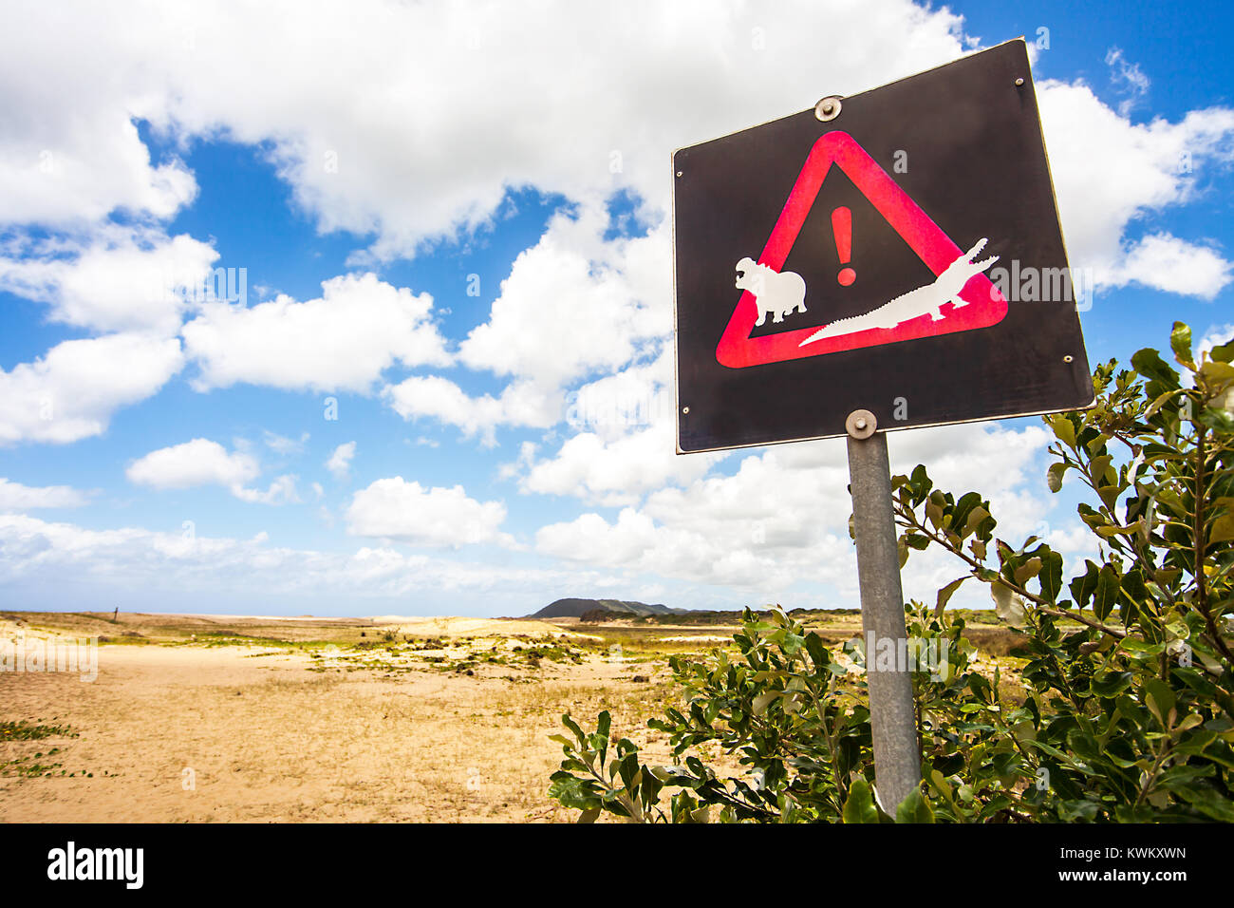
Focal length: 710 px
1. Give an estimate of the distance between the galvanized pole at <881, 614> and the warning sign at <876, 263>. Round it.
Around 21 in.
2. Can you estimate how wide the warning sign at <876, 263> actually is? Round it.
Around 25 in.
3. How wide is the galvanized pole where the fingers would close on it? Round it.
Around 2 in.
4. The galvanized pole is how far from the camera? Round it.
Around 39 in.
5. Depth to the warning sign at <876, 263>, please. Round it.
Around 43 in.
